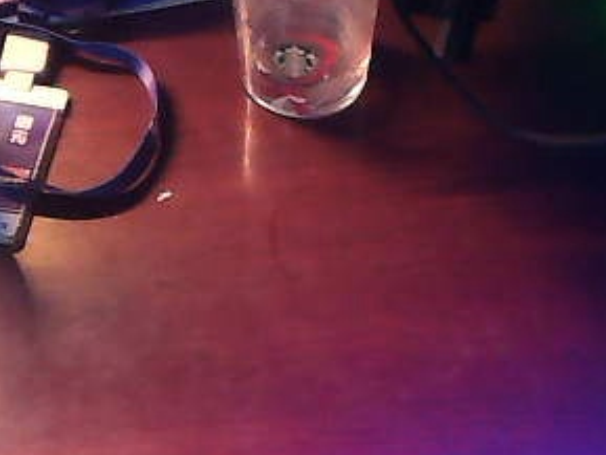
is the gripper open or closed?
Can't tell, no gripper in view.
What distance separates the card at pixel 3,145 from the camera? No need to be exact.
~0.52 metres
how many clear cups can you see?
There is one clear cup.
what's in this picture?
A reddish-brown tabletop with a clear cup near the top, a badge-like item with a dark strap on the left, and a dark cable at the upper right.
